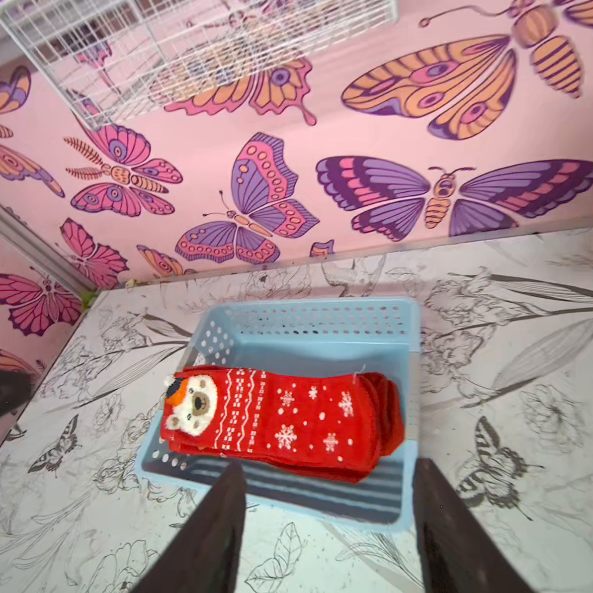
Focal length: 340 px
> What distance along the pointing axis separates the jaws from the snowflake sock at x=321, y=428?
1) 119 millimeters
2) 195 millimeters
2)
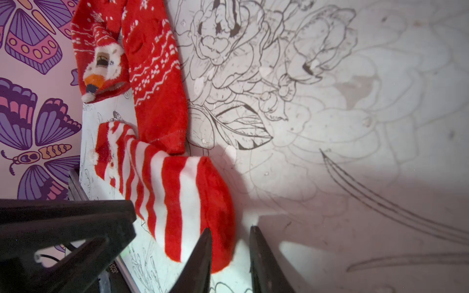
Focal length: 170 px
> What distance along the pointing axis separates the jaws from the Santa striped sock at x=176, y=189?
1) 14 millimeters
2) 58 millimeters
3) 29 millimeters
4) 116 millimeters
3)
